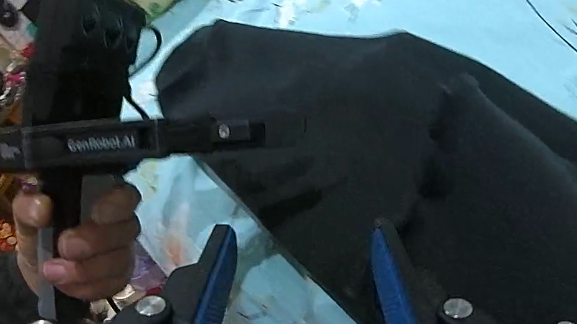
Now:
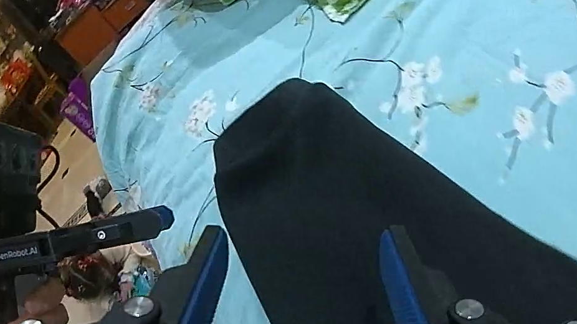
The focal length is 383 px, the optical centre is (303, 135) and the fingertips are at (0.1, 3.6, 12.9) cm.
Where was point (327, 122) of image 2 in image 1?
[228, 38]
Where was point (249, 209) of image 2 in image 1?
[184, 106]
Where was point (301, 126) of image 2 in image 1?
[211, 46]
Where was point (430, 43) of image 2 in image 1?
out of view
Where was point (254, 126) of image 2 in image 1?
[179, 58]
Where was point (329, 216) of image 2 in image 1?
[237, 90]
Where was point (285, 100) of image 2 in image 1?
[198, 38]
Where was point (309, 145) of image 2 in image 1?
[219, 55]
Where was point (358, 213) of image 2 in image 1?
[256, 80]
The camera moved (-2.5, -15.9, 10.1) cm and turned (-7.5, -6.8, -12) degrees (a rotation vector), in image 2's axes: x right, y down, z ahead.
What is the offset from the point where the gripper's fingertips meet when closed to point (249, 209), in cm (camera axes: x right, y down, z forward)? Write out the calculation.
Match in image 1: (184, 106)
Lens distortion: small
Corrected for the turn = (184, 106) rotated by (7.5, 6.8, 12) degrees = (244, 37)
Shift in y = 37 − 209 = -172 px
Pixels from centre = 37 − 135 = -98 px
Depth = (focal length × move down − pixels from centre × move ahead) ÷ shift = (383 × (-15.9) − (-98) × 10.1) ÷ (-172) = (-6089.7 − (-989.8)) ÷ (-172) = -5099.9 ÷ (-172) = 29.7 cm
Right of the camera = (x − centre x) × depth ÷ focal length = (249 − 303) × 29.7 ÷ 383 = -4.2 cm
Down from the camera = (y − centre y) × depth ÷ focal length = (209 − 135) × 29.7 ÷ 383 = 5.7 cm
From the fingertips = (right, down, depth) − fingertips = (-4.2, 5.7, 29.7) − (0.1, 3.6, 12.9) = (-4.3, 2.1, 16.8) cm
Would the fingertips close on that exact spot? no
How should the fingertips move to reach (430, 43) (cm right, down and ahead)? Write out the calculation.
Match in image 1: out of view, so can't triangulate
Depth ≈ 33.7 cm
Right of the camera ≈ 11.9 cm
Down from the camera ≈ -8.6 cm
From the fingertips = (right, down, depth) − fingertips = (11.9, -8.6, 33.7) − (0.1, 3.6, 12.9) = (11.8, -12.2, 20.8) cm
Would the fingertips close on that exact spot? no
